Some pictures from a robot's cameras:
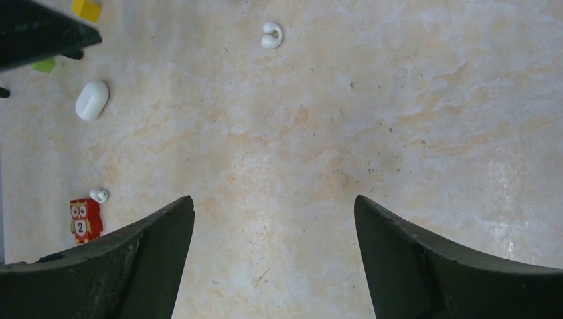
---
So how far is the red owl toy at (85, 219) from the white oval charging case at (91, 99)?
The distance from the red owl toy at (85, 219) to the white oval charging case at (91, 99) is 0.185 meters.
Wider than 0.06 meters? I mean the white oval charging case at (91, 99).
No.
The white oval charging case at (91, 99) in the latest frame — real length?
Based on the photo, the length of the white oval charging case at (91, 99) in the latest frame is estimated at 0.066 meters.
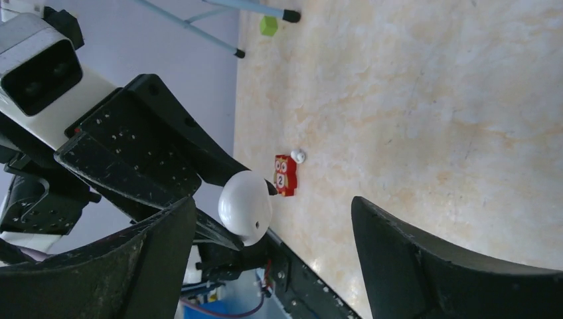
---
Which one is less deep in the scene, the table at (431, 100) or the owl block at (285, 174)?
Of the table at (431, 100) and the owl block at (285, 174), the one in front from the camera's view is the table.
